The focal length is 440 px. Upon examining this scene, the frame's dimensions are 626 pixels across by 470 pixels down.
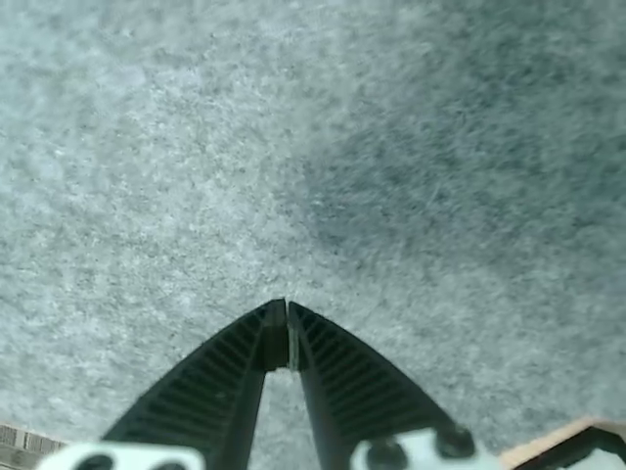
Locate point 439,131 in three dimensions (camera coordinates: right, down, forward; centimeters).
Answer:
(3.9, -3.2, 13.5)

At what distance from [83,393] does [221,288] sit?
76mm

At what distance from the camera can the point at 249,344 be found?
0.360ft

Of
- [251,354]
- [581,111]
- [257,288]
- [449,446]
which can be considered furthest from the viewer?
[257,288]

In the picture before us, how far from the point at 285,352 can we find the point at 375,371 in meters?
0.03

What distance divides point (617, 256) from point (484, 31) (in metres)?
0.09

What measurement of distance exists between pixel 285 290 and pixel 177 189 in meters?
0.05

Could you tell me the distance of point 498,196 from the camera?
14.1cm

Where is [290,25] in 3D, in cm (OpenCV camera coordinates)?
(-0.6, -6.0, 12.7)

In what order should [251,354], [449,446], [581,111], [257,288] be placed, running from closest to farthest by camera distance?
[449,446], [251,354], [581,111], [257,288]

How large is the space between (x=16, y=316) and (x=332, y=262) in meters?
0.12

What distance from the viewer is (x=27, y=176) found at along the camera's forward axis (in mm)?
146

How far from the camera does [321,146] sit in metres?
0.14

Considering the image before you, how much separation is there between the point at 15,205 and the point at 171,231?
5.4cm

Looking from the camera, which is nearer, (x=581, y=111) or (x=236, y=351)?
(x=236, y=351)

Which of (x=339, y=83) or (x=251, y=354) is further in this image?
(x=339, y=83)

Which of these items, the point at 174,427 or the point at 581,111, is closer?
the point at 174,427

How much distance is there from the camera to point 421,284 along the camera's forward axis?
0.15 m

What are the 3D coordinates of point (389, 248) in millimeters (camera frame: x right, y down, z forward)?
(27, 4, 149)

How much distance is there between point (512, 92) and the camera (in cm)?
13.0

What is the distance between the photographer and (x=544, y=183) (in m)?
0.14

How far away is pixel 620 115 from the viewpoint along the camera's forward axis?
0.13 m

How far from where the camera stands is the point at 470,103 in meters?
0.13
